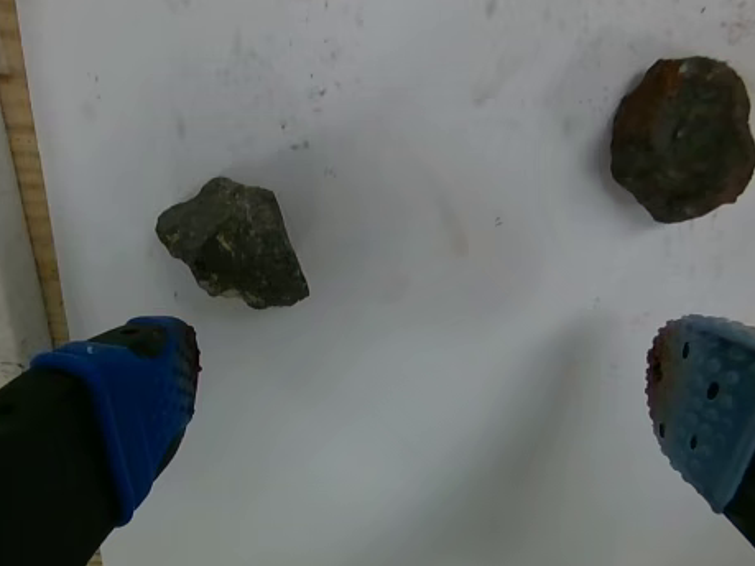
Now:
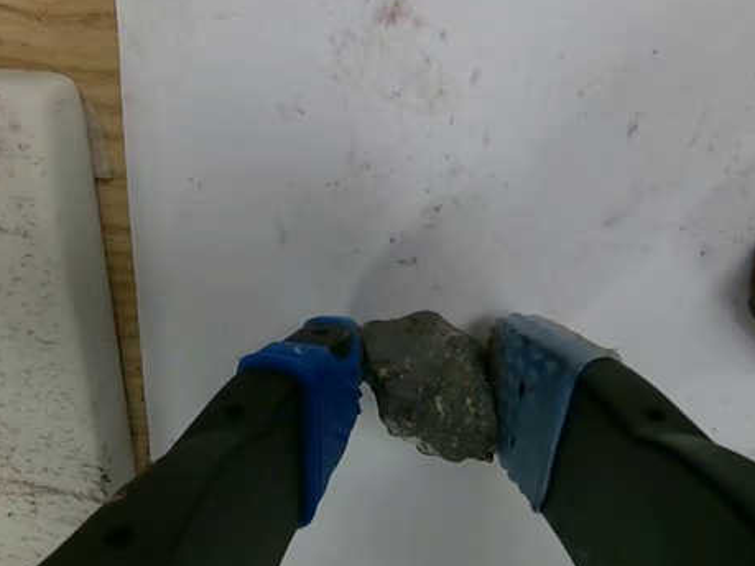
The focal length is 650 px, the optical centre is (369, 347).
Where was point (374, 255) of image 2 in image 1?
[267, 142]
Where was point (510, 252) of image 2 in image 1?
[393, 132]
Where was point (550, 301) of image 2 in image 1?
[434, 179]
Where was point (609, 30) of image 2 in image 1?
out of view
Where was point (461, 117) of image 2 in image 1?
[335, 1]
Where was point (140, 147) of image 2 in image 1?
[37, 43]
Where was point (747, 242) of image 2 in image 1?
[604, 112]
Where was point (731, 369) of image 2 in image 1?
[604, 237]
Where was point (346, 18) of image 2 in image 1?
out of view
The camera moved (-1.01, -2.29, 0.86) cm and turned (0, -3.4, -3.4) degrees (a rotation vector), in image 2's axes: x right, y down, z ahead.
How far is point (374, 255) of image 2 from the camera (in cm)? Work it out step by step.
Same point in image 1: (267, 142)
Lens distortion: small
With the camera's turn undone = (267, 142) rotated by (0, 3.4, 3.4) degrees = (318, 139)
Disparity in y = 139 − 255 = -116 px
Pixels from centre = 139 − 347 = -208 px
Depth = (focal length × move down − pixels from centre × move ahead) / disparity = (650 × (-2.29) − (-208) × 0.86) / (-116) = (-1488.5 − (-178.88)) / (-116) = -1309.62 / (-116) = 11.3 cm
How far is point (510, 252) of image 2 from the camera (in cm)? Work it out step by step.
Same point in image 1: (393, 132)
Lens distortion: small
With the camera's turn undone = (393, 132) rotated by (0, 3.4, 3.4) degrees = (445, 134)
Disparity in y = 134 − 252 = -118 px
Pixels from centre = 134 − 347 = -213 px
Depth = (focal length × move down − pixels from centre × move ahead) / disparity = (650 × (-2.29) − (-213) × 0.86) / (-118) = (-1488.5 − (-183.18)) / (-118) = -1305.32 / (-118) = 11.1 cm
